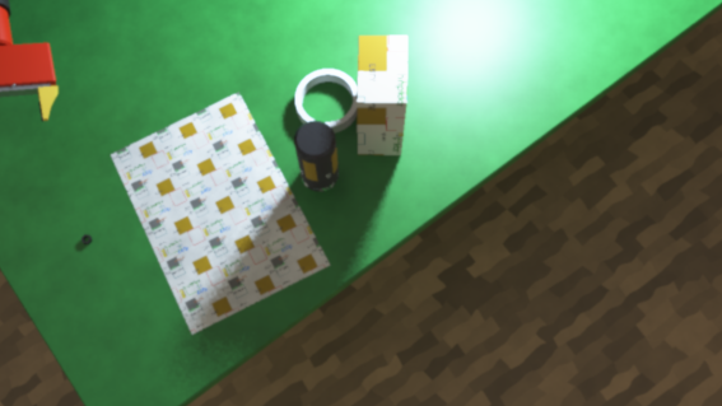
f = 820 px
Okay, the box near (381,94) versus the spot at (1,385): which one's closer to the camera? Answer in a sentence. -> Between the box near (381,94) and the spot at (1,385), the one that comes first in depth is the box near (381,94).
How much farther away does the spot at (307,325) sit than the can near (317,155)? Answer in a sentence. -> Subtracting the depth of the can near (317,155) from that of the spot at (307,325) gives 88.2 cm.
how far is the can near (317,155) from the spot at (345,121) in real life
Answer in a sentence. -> Between the spot at (345,121) and the can near (317,155), the distance is 14.9 cm.
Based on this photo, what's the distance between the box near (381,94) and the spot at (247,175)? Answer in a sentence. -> The real-world distance between the box near (381,94) and the spot at (247,175) is approximately 25.8 cm.
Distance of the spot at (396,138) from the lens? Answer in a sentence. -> The distance between the lens and the spot at (396,138) is 111.0 cm.
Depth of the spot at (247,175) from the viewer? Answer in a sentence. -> The spot at (247,175) sits 116.2 cm from the camera.
